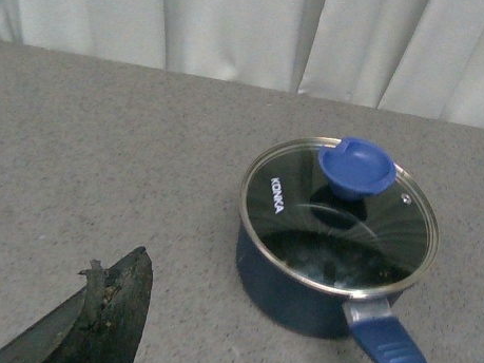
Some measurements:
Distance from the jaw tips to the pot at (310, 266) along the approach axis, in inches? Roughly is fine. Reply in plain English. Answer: The forward offset of the pot at (310, 266) from the gripper's fingertips along the gripper's axis is 6 inches.
